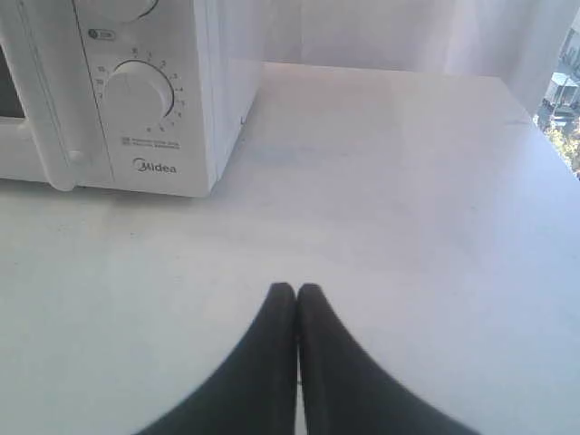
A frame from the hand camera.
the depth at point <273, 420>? 6.1 cm
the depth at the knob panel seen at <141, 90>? 31.6 cm
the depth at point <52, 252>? 34.8 cm
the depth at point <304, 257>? 36.3 cm
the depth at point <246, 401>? 6.5 cm
